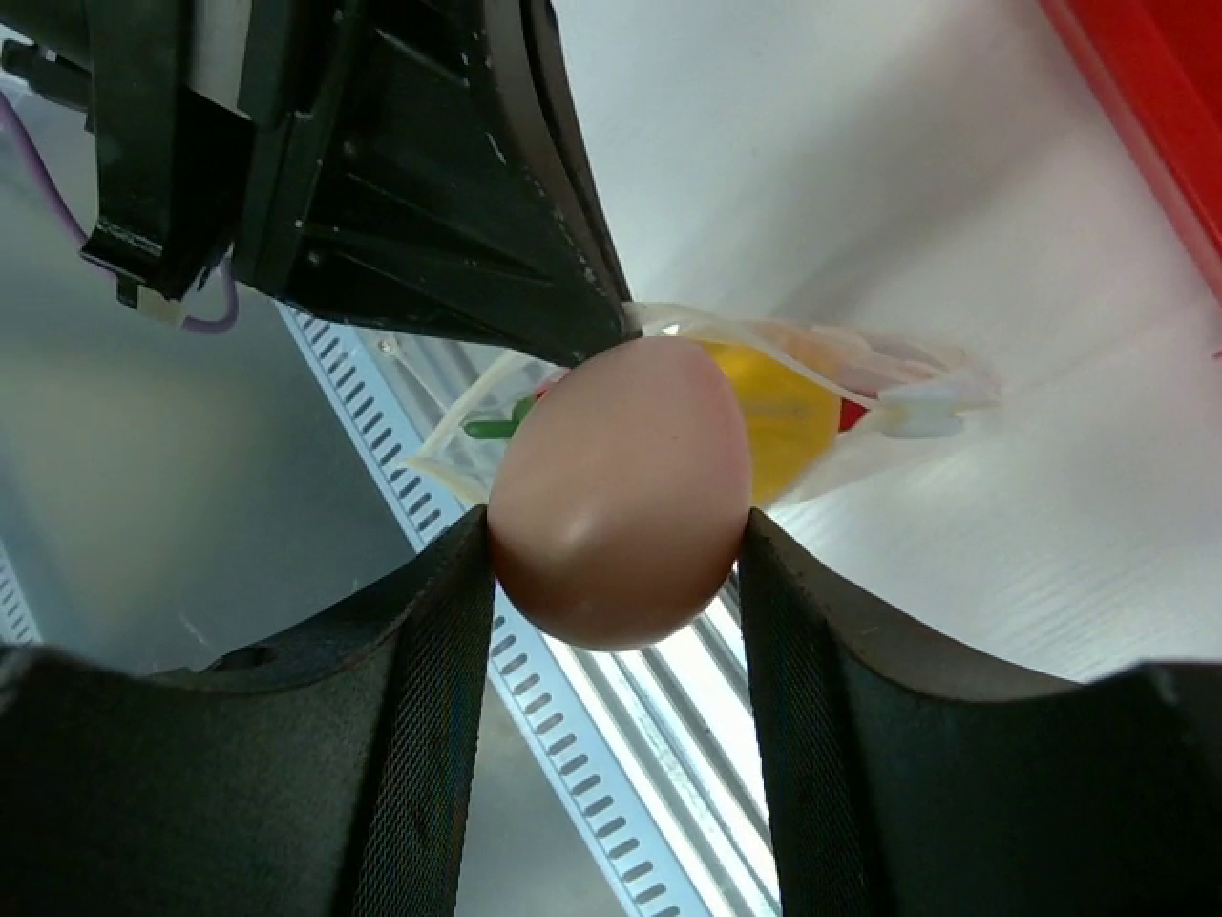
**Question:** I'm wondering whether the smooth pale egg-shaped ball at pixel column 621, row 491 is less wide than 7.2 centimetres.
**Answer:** Yes

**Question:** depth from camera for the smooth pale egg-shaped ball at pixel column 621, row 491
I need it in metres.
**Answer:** I'd estimate 0.126 metres.

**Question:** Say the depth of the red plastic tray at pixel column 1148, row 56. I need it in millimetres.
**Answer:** The depth is 201 millimetres.

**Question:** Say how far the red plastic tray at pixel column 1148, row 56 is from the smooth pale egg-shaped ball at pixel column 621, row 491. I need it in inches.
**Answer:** Looks like 7.8 inches.

